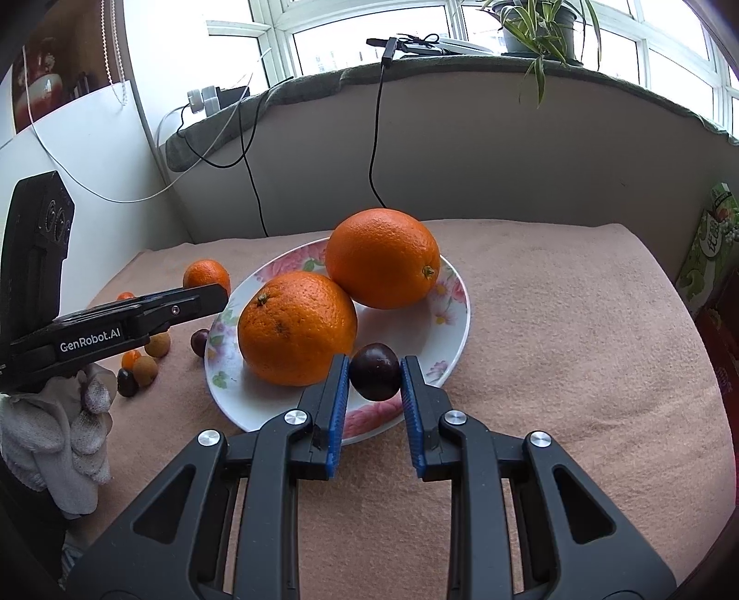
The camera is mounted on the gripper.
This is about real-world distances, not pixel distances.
Between the spot at (520, 316) and the spot at (445, 321), what's the distance? Roughly is fine.
65 mm
At which pixel can you see the pink cloth, and how far away, in mm? If it isn't there, say 'missing'.
(578, 346), 151 mm
Do you see a dark plum anywhere?
yes
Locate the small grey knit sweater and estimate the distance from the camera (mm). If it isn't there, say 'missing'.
missing
More than 2000 mm between the camera and the spot at (297, 72)?
no
